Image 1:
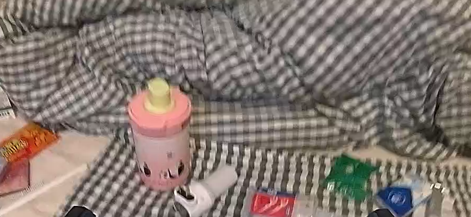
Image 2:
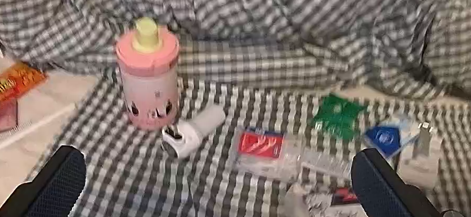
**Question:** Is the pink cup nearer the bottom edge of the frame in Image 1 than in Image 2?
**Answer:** Yes

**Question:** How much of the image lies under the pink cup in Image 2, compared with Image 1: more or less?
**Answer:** More

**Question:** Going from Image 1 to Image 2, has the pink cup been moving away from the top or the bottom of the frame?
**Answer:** The bottom

